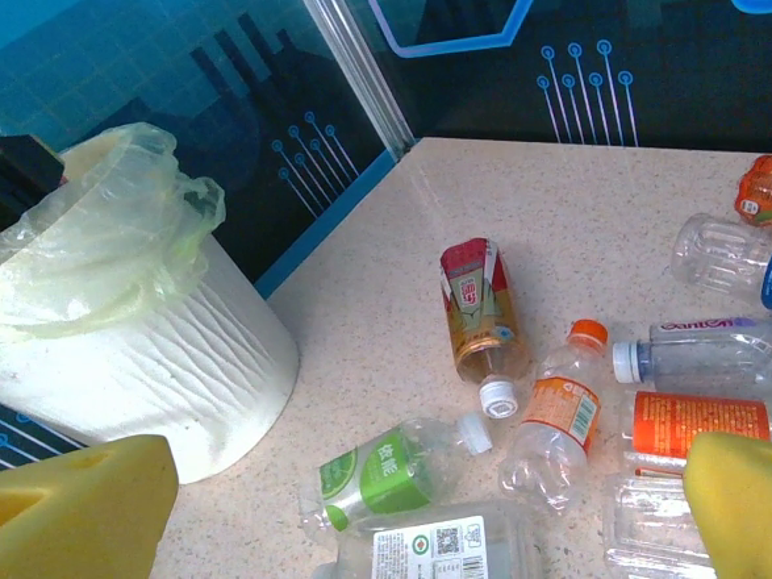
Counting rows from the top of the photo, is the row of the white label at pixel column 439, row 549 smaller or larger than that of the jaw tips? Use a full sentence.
The row number is larger for the white label at pixel column 439, row 549.

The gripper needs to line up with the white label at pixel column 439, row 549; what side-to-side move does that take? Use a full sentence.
To be in line with the white label at pixel column 439, row 549, the fingertips should slide 1.1 cm right.

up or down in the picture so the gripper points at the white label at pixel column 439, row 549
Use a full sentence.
In image space, the end effector points at the white label at pixel column 439, row 549 after moving down.

